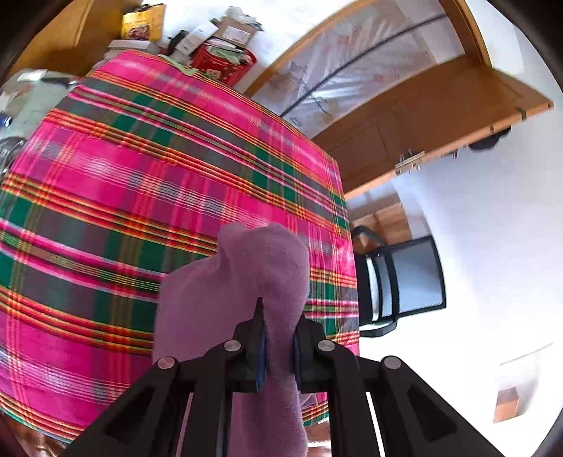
Work out how far the spot at pixel [284, 416] is from the camera's viewpoint. Answer in millimetres.
=> 81 millimetres or so.
Okay, the spot at pixel [146, 248] versus the spot at pixel [164, 102]: which one's closer to the camera?
=> Looks like the spot at pixel [146, 248].
hey which is further back, the spot at pixel [353, 81] or the spot at pixel [295, 178]
=> It's the spot at pixel [353, 81].
Distance of the spot at pixel [325, 132] from the lens? Answer in millimetres.
=> The camera is 1687 millimetres from the spot at pixel [325, 132].
Is the spot at pixel [371, 135] more than 2000 millimetres from where the picture was taken? Return a boolean.
=> False
